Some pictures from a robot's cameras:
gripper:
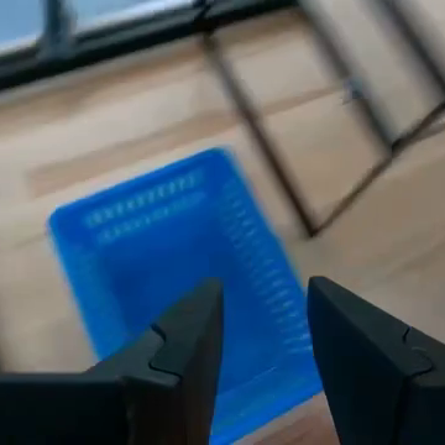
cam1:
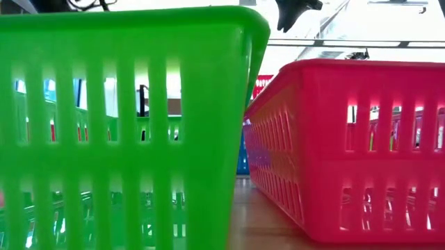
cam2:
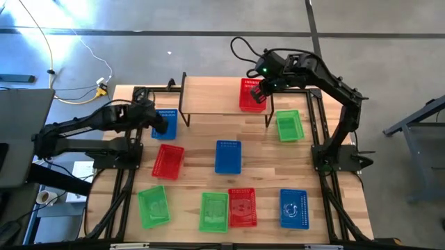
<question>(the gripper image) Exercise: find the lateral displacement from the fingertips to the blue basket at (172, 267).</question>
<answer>0.055 m to the left</answer>
